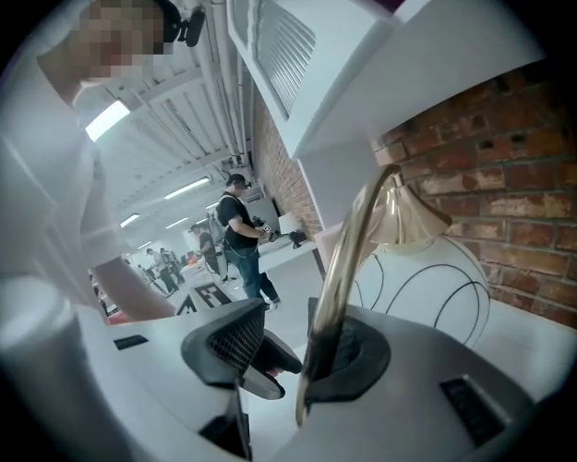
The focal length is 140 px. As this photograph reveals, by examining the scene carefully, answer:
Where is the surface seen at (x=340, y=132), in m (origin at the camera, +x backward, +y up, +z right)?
(-0.232, 0.195, 0.104)

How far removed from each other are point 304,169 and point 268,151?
5.365ft

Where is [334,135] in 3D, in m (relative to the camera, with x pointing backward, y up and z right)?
(-0.240, 0.193, 0.094)

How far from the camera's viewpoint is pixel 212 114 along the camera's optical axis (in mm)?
1553

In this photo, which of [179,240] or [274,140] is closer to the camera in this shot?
[274,140]

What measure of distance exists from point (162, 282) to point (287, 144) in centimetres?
464.9

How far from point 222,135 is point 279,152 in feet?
5.754

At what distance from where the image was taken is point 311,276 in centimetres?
140.1

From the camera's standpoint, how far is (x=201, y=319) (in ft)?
0.189

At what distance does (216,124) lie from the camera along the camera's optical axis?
1.805 metres

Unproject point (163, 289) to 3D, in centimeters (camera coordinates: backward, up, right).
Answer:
(-291.3, -166.0, -347.1)

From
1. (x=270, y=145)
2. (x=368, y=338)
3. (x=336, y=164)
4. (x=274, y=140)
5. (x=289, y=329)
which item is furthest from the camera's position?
(x=289, y=329)

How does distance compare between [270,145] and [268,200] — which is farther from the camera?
[268,200]

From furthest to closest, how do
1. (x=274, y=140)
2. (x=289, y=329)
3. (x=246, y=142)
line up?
(x=246, y=142) → (x=289, y=329) → (x=274, y=140)

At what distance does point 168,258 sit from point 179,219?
109.6 cm

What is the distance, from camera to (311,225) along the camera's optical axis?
52.37 inches

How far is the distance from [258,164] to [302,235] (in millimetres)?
2036

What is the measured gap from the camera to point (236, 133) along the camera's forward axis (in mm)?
1773

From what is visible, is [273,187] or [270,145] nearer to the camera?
[270,145]

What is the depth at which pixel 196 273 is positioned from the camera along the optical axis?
2748 millimetres

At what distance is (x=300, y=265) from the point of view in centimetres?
135.6

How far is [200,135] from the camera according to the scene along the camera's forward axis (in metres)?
1.872

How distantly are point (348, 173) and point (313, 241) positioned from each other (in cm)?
116.2
